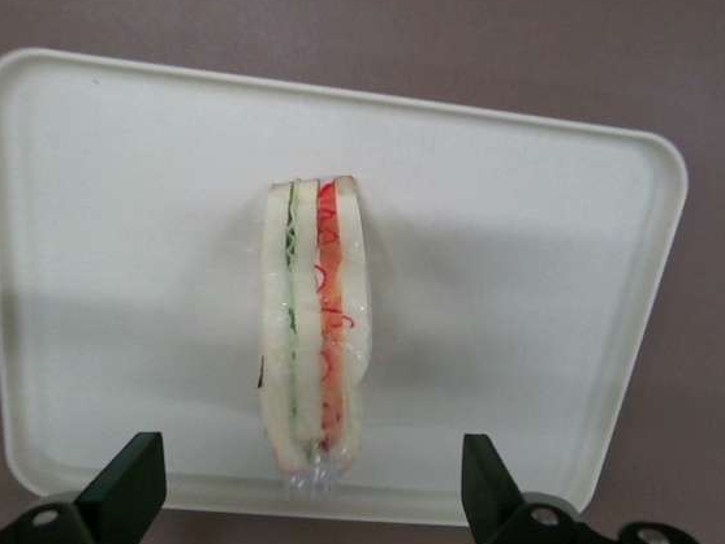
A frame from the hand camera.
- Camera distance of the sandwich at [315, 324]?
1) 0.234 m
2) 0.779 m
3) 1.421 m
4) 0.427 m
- 1
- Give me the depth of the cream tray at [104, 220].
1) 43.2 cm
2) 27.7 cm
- 2
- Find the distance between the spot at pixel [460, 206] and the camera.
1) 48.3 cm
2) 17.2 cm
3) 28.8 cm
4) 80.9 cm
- 3
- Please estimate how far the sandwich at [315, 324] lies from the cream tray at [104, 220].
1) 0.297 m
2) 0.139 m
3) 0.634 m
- 2
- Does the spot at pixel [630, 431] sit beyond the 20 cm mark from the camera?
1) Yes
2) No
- 1
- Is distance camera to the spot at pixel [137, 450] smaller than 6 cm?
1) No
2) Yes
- 1
